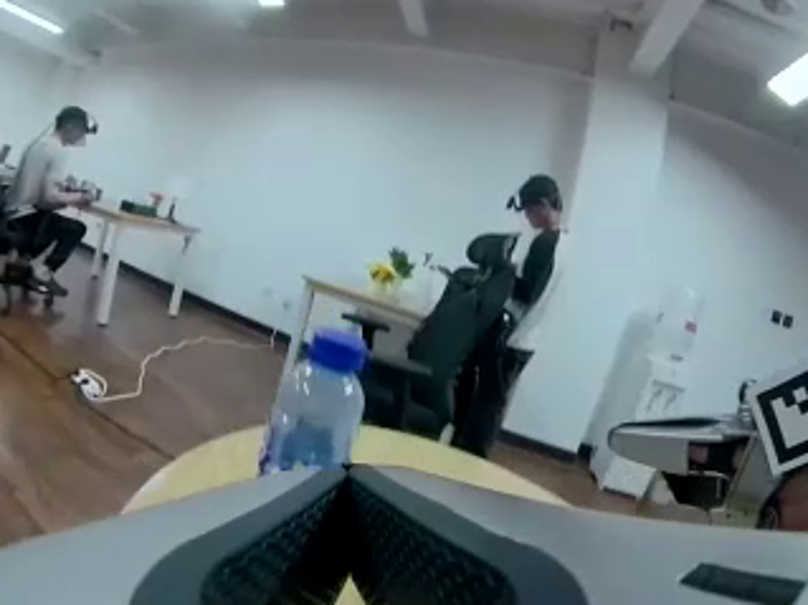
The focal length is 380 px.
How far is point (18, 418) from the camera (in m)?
1.154
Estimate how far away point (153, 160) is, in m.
3.621
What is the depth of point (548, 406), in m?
2.323
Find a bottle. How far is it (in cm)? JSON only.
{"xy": [315, 403], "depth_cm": 25.5}
